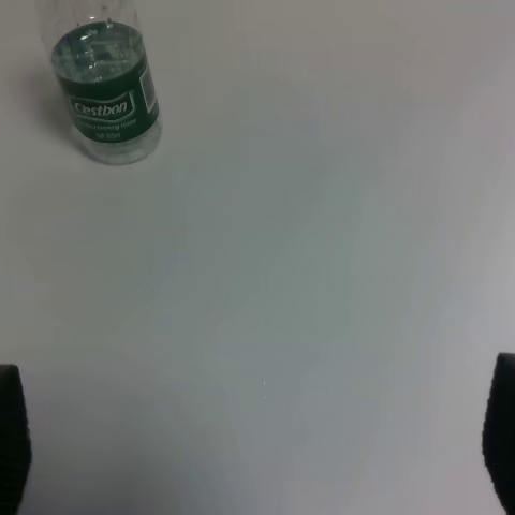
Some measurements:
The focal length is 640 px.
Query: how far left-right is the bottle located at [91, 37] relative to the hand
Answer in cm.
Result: Maybe 8 cm left.
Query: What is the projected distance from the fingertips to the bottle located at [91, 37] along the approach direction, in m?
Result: It's 0.28 m.
